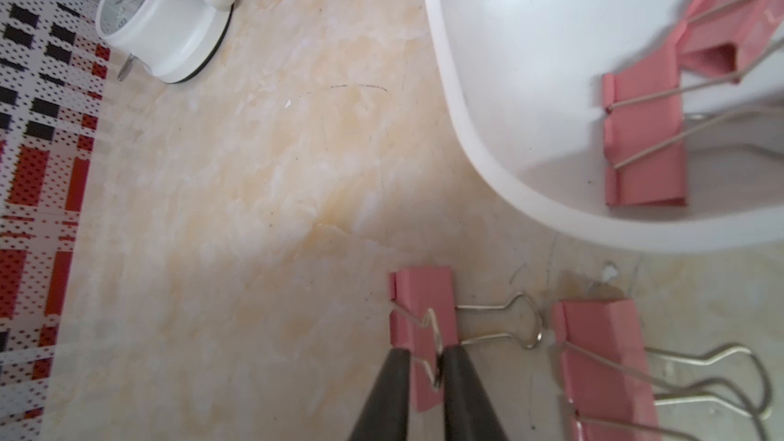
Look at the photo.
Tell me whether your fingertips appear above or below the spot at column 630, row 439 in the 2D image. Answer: The fingertips appear above the spot at column 630, row 439 in the 2D image.
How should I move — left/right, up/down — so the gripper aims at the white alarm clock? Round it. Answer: 0.21 m to the left and 0.10 m up, then it's aligned.
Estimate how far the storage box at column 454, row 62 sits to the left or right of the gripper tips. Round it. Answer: It's 0.01 m to the right.
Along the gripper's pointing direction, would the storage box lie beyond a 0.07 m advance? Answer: No.
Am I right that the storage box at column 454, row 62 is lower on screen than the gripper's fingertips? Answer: No.
